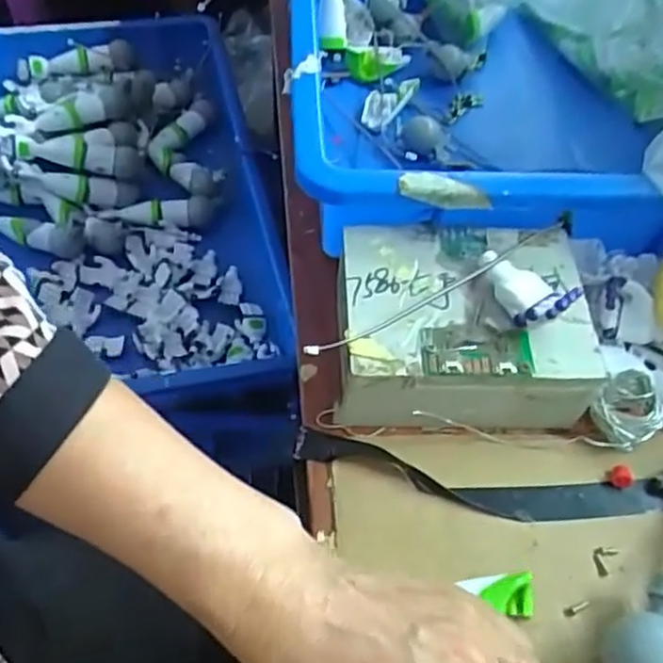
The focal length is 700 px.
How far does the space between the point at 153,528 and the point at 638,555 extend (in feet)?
0.723

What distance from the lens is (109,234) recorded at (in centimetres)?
76.8

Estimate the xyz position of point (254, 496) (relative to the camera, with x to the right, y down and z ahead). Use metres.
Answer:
(-0.031, 0.066, 0.280)

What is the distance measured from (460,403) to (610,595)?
108mm

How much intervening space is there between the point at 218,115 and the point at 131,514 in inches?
29.92

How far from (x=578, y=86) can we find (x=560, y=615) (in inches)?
15.41

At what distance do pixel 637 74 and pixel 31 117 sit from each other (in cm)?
64.4

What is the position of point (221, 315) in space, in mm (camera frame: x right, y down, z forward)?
(-118, -17, 750)

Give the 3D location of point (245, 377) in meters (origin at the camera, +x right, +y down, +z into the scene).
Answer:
(-0.080, 0.042, 0.642)

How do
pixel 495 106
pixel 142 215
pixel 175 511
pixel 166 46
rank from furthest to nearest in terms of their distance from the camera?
pixel 166 46, pixel 142 215, pixel 495 106, pixel 175 511

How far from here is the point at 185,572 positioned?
25.2cm

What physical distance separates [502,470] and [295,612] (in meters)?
0.138

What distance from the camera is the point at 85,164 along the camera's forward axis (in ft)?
2.567

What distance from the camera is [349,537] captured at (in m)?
0.325

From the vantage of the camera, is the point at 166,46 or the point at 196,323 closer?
the point at 196,323

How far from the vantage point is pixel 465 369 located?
318mm

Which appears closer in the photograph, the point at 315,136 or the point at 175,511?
the point at 175,511

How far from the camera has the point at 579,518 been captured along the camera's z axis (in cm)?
33.1

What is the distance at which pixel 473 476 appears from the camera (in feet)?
1.110

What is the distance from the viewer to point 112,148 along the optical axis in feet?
2.573

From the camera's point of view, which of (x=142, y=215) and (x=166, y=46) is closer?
(x=142, y=215)

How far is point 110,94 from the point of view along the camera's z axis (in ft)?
2.730

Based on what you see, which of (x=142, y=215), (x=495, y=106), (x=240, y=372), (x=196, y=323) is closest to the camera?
(x=495, y=106)
